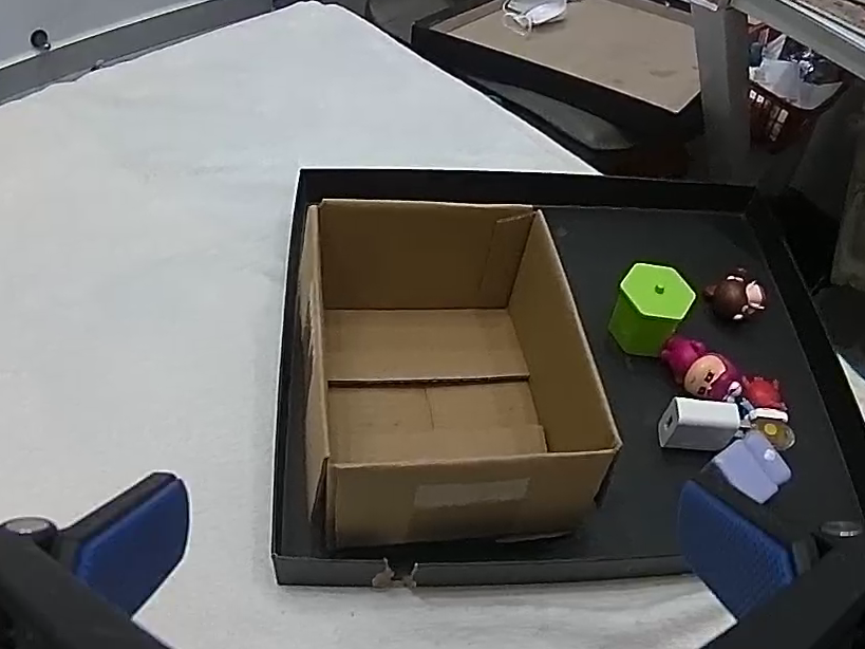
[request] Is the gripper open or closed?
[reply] The gripper is open, with its two blue pads wide apart.
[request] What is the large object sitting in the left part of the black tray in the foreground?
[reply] An open, empty cardboard box
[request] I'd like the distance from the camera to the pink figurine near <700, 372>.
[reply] 52.7 centimetres
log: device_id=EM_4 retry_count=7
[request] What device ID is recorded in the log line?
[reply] The device ID recorded is EM_4.
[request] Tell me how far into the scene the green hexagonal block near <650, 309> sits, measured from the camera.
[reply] 53.7 centimetres
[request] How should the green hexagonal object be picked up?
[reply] Grip it gently by two opposite flat sides
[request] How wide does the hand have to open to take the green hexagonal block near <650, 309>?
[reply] 5.0 centimetres
